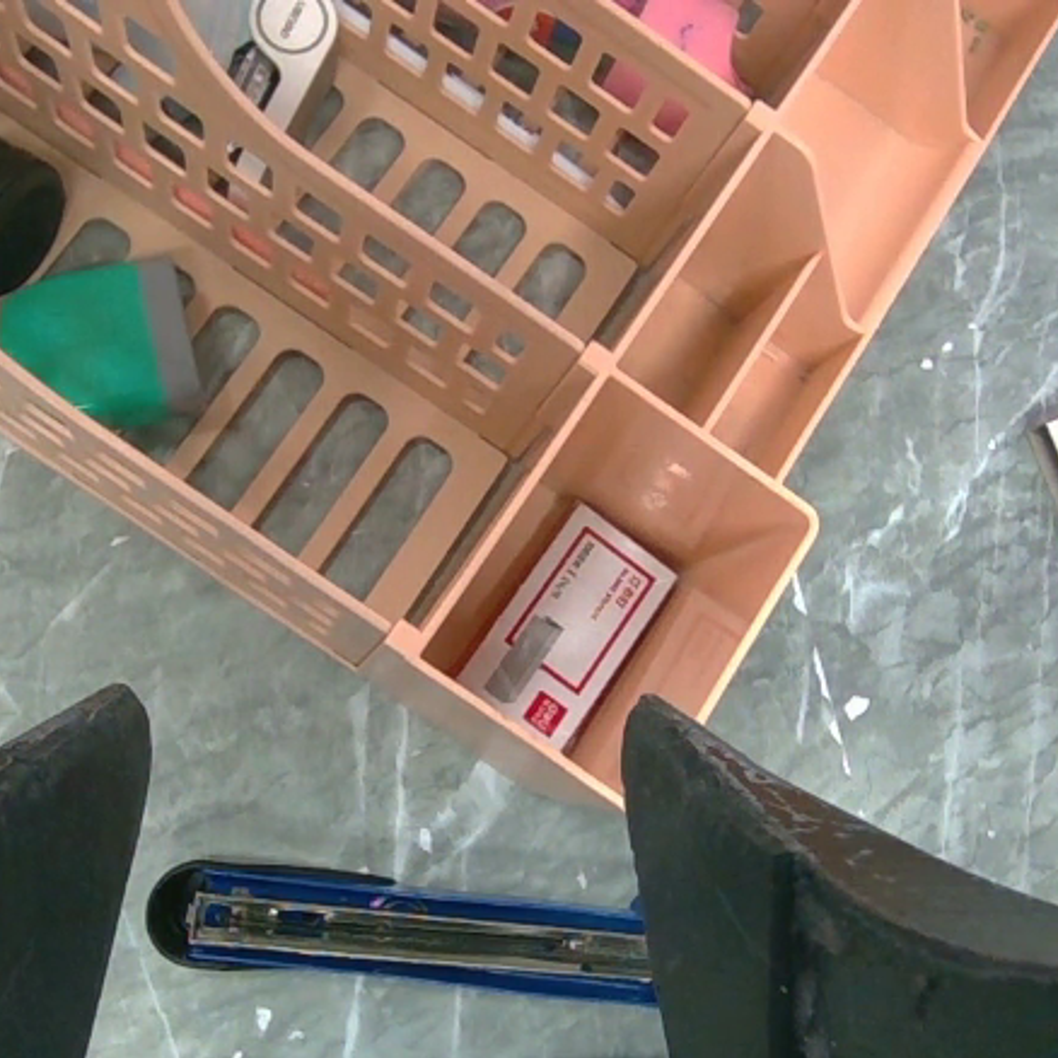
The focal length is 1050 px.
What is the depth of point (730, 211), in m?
0.292
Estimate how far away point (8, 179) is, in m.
0.276
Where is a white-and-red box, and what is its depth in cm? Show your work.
Location: (559, 641)
Edge pixels: (516, 591), (621, 664)
Apparent size = √((621 − 516)² + (664 − 591)²) = 128 px
Real size ≈ 3.8 cm
Depth = focal length × real size ÷ apparent size = 1050 × 3.8 ÷ 128 = 31.2 cm
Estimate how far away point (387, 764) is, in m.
0.309
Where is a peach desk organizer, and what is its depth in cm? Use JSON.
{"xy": [771, 206], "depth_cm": 28.1}
